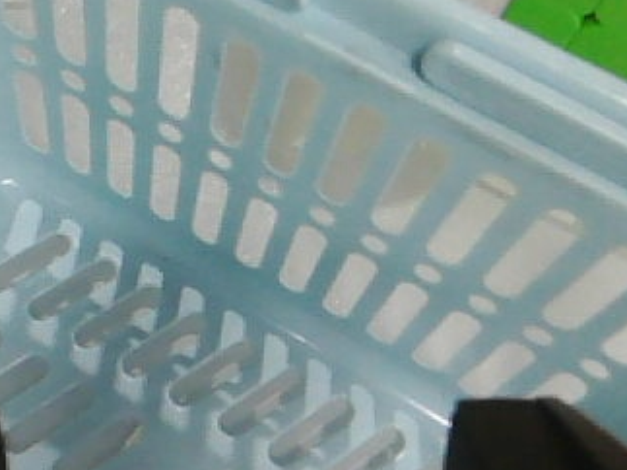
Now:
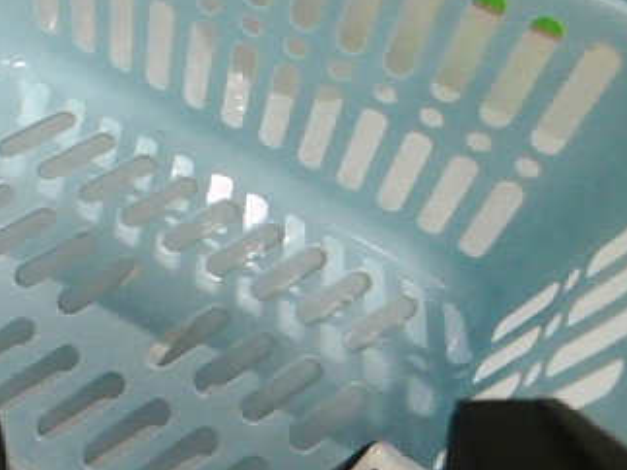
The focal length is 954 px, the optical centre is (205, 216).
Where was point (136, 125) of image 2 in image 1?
[139, 250]
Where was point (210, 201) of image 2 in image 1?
[223, 344]
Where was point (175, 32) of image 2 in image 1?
[183, 175]
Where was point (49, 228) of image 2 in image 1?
[42, 379]
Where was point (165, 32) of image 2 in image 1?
[172, 173]
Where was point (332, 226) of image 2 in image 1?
[360, 373]
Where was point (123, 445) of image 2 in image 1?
out of view
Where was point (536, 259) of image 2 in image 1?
hidden
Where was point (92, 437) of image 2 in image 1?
out of view
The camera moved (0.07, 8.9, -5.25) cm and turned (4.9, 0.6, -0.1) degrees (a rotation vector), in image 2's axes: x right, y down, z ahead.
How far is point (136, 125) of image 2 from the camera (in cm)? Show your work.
Match in image 1: (139, 250)
Lens distortion: small
With the camera's turn undone = (139, 250) rotated by (-4.9, -0.6, 0.1) degrees = (128, 332)
Shift in y = 332 - 125 = 207 px
Pixels from centre = 332 - 216 = 116 px
Depth = (focal length × move down - pixels from centre × move ahead) / shift = (954 × 8.9 - 116 × (-5.25)) / 207 = (8490.6 - (-609)) / 207 = 9099.6 / 207 = 44.0 cm
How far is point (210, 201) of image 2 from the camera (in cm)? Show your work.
Match in image 1: (223, 344)
Lens distortion: small
With the camera's turn undone = (223, 344) rotated by (-4.9, -0.6, 0.1) degrees = (213, 428)
Shift in y = 428 - 201 = 227 px
Pixels from centre = 428 - 216 = 212 px
Depth = (focal length × move down - pixels from centre × move ahead) / shift = (954 × 8.9 - 212 × (-5.25)) / 227 = (8490.6 - (-1113)) / 227 = 9603.6 / 227 = 42.3 cm
